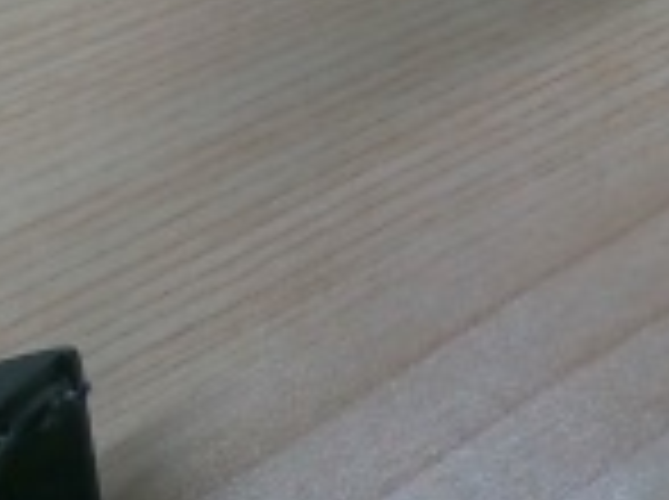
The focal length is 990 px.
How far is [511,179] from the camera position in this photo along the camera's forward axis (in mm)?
116

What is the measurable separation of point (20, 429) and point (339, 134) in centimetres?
5.9

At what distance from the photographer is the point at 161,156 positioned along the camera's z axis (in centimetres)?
12.4

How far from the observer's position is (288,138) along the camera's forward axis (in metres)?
0.123

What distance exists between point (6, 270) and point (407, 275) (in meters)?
0.046

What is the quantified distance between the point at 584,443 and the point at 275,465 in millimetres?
32

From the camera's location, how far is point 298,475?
10.2cm

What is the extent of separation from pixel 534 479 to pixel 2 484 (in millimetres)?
50

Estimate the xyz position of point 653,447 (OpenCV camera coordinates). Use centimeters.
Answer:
(3.3, 2.0, 9.7)

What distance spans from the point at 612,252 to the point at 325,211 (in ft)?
0.110

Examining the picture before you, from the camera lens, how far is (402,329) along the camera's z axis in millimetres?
108

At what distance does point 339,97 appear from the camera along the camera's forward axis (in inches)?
4.94

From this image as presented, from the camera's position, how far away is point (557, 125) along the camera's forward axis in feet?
0.391

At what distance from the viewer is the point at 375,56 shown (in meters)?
0.128

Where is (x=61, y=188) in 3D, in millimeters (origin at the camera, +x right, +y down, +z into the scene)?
(-32, -7, 124)

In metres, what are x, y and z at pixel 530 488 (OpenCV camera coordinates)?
(0.020, 0.024, 0.097)

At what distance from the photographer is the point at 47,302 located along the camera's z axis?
0.381 feet

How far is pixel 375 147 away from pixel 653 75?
36 mm
